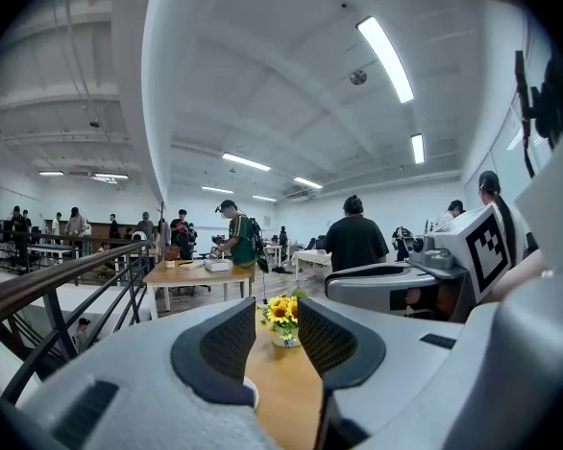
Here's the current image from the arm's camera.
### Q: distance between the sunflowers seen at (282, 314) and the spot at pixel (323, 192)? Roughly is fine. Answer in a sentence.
The direct distance between the sunflowers seen at (282, 314) and the spot at pixel (323, 192) works out to 521 centimetres.

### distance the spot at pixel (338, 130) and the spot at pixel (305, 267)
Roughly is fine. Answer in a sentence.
Measured in 3D, the distance from the spot at pixel (338, 130) to the spot at pixel (305, 267) is 383 centimetres.

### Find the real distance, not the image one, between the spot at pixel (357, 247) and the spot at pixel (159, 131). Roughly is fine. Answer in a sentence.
The distance from the spot at pixel (357, 247) to the spot at pixel (159, 131) is 293 centimetres.

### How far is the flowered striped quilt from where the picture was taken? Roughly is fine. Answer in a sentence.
I can't find the flowered striped quilt in this picture.

